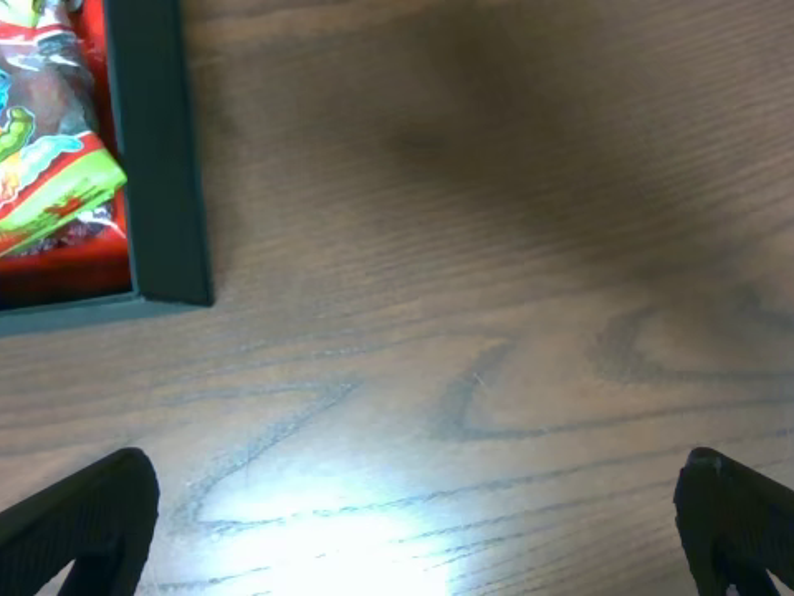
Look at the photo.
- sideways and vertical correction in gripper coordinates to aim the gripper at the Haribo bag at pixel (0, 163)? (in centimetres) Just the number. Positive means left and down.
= (14, -4)
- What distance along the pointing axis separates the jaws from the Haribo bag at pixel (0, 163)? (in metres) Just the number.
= 0.11
